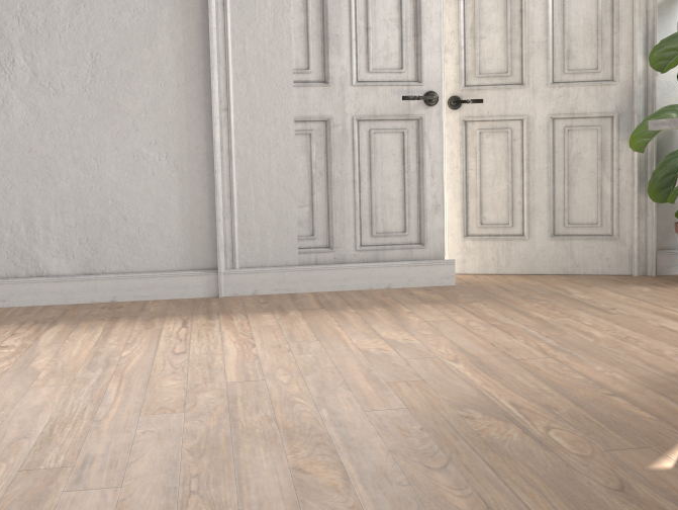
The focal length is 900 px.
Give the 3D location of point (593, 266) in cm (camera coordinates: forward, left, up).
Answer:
(498, -143, -7)

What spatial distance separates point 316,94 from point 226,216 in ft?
2.53

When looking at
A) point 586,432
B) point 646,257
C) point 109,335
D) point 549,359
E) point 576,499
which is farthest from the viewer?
point 646,257

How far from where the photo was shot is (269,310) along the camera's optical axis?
4.13 m

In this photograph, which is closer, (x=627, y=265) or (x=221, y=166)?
(x=221, y=166)

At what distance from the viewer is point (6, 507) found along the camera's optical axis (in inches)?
72.4

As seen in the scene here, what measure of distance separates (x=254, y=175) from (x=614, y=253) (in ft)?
6.70

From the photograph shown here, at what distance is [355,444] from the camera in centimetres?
216

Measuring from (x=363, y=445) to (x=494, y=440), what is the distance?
32 centimetres

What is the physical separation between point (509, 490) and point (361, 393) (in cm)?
85

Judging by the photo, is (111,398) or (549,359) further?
(549,359)

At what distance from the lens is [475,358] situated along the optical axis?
3.03 metres

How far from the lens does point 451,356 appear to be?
3066 millimetres

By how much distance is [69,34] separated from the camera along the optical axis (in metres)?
4.36

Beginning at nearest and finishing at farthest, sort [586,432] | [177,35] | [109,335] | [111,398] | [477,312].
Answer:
[586,432] < [111,398] < [109,335] < [477,312] < [177,35]

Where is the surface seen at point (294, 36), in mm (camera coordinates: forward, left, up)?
(4560, 226, 1112)

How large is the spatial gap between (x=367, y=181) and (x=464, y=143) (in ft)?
2.45

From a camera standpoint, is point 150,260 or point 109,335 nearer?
point 109,335

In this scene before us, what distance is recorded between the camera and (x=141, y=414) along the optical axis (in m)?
2.48

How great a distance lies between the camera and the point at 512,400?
250cm

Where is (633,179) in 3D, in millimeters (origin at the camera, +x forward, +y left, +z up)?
(4877, -1620, 414)

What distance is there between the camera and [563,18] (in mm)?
4894

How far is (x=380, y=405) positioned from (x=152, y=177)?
239 cm
